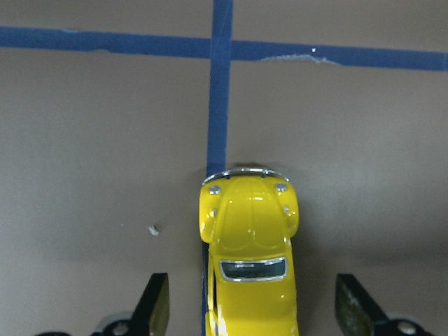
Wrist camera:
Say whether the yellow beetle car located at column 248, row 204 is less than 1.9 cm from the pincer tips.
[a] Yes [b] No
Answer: b
